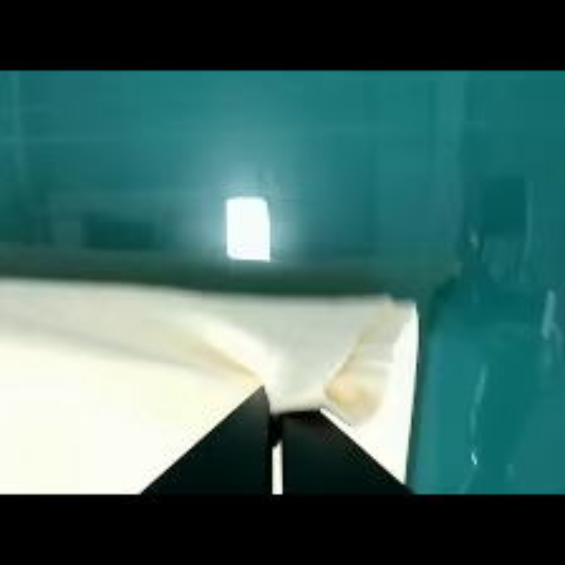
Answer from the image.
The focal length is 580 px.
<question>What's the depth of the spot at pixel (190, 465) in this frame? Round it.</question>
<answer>Roughly 11 cm.</answer>
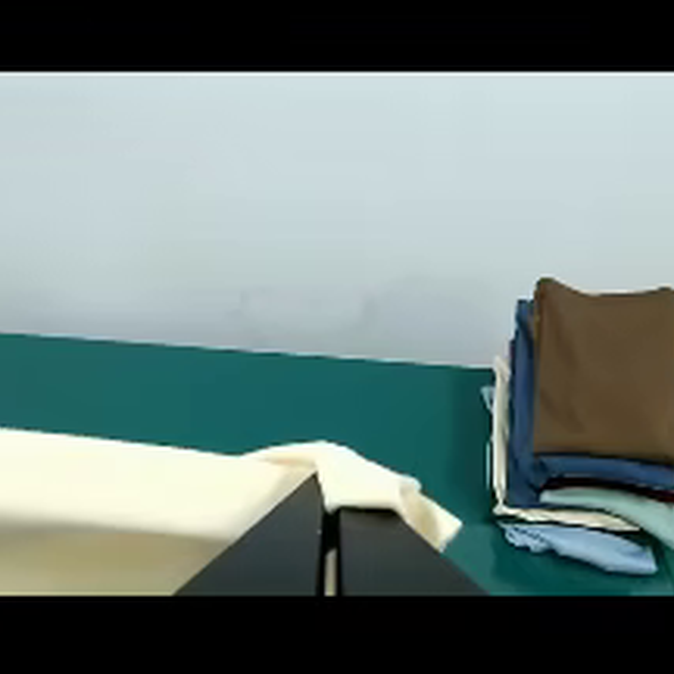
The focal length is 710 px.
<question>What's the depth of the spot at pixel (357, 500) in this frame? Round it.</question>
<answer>Roughly 14 cm.</answer>
